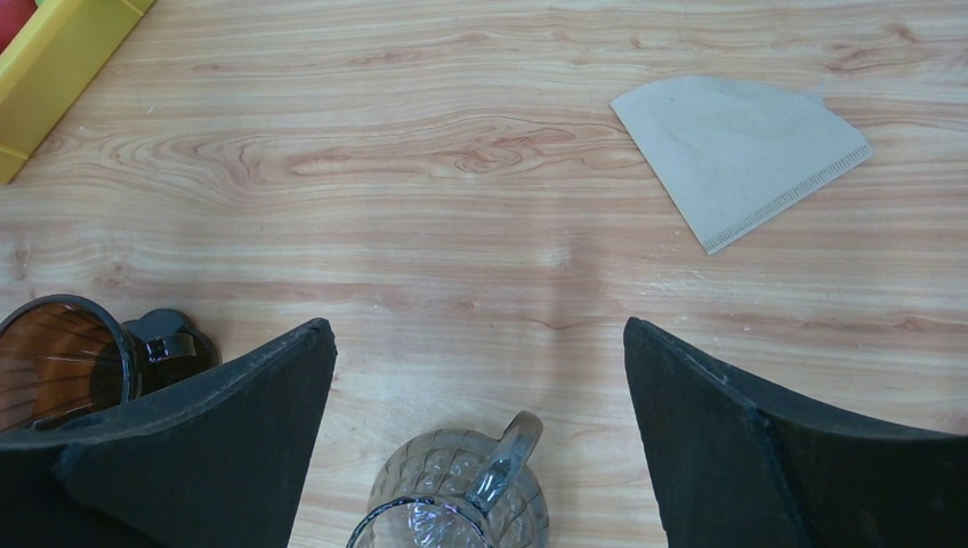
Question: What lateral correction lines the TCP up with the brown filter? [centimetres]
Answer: Left: 27.3 centimeters

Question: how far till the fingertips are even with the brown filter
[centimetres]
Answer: 7.3 centimeters

